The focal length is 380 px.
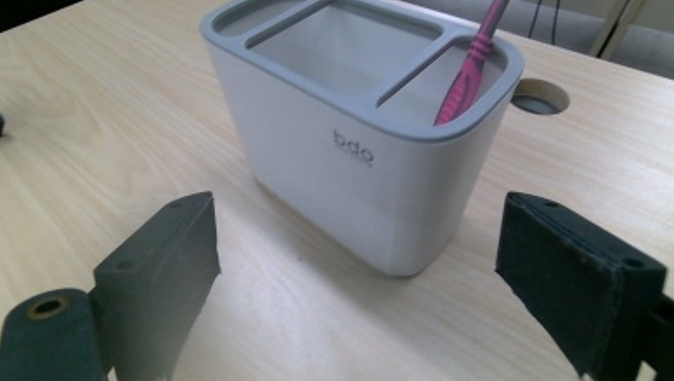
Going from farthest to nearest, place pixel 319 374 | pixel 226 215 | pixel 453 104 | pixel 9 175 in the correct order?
1. pixel 9 175
2. pixel 226 215
3. pixel 319 374
4. pixel 453 104

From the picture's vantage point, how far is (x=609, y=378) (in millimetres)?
68

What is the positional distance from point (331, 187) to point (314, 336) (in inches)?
3.16

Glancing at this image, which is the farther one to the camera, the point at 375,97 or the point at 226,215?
the point at 226,215

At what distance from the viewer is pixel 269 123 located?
7.57 inches

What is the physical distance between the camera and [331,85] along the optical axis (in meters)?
0.255

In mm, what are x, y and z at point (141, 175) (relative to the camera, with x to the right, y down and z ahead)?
(-149, -11, 281)

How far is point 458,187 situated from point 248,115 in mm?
115

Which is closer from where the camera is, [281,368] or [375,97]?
[375,97]

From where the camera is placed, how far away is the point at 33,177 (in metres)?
0.288

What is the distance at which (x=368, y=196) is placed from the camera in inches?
6.61

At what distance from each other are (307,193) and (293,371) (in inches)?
3.68

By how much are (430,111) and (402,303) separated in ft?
0.352

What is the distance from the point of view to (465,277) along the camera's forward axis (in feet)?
0.711

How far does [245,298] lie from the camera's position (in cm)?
21.5

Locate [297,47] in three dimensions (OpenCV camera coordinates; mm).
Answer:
(-23, -81, 213)

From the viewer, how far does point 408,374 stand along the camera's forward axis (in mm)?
186

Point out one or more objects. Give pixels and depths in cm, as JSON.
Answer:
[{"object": "pink toothbrush", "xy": [475, 58], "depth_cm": 16.3}]
